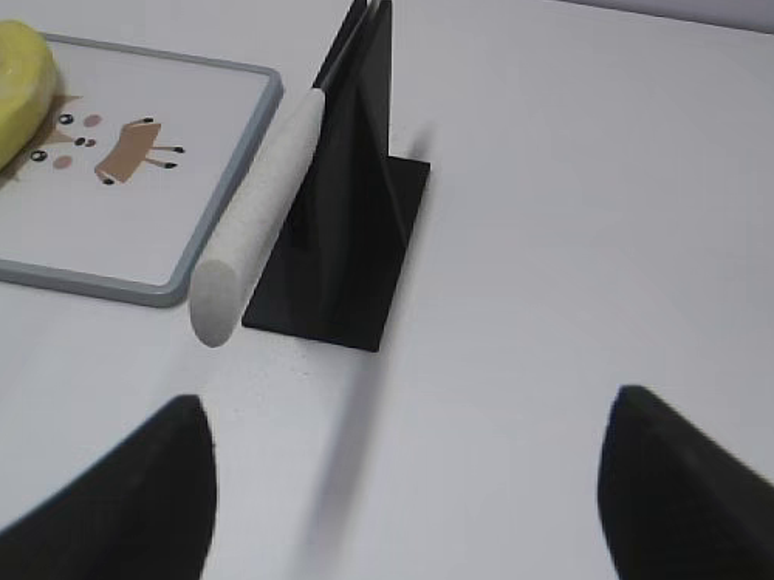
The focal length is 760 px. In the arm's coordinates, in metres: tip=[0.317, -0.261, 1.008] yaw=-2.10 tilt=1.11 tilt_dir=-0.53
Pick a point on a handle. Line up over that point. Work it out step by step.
Handle: at (256, 221)
Going straight down, the gripper lands: below the picture
Offset right in the picture ≈ -0.053 m
Offset up in the picture ≈ 0.135 m
Picture right, in the arm's axes = (cos(yaw), sin(yaw)) = (cos(-2.10), sin(-2.10)) = (-0.505, -0.863)
Picture up, in the arm's axes = (-sin(yaw), cos(yaw)) = (0.863, -0.505)
Move = offset right × picture right + offset up × picture up = -0.053 × (-0.505, -0.863) + 0.135 × (0.863, -0.505) = (0.143, -0.022) m
Goal = tip + move = (0.317, -0.261) + (0.143, -0.022) = (0.460, -0.283) m
Distance to move = √(0.143² + (-0.022)²) = 0.145 m
Already lined up (within 0.02 m)? 0.145 ≥ 0.02, so no
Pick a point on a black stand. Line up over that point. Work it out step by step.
Black stand: at (333, 221)
Going straight down, the gripper lands: below the picture
Offset right in the picture ≈ -0.036 m
Offset up in the picture ≈ 0.214 m
Picture right, in the arm's axes = (cos(yaw), sin(yaw)) = (cos(-2.10), sin(-2.10)) = (-0.505, -0.863)
Picture up, in the arm's axes = (-sin(yaw), cos(yaw)) = (0.863, -0.505)
Move = offset right × picture right + offset up × picture up = -0.036 × (-0.505, -0.863) + 0.214 × (0.863, -0.505) = (0.203, -0.077) m
Goal = tip + move = (0.317, -0.261) + (0.203, -0.077) = (0.520, -0.338) m
Distance to move = √(0.203² + (-0.077)²) = 0.217 m
Already lined up (within 0.02 m)? 0.217 ≥ 0.02, so no
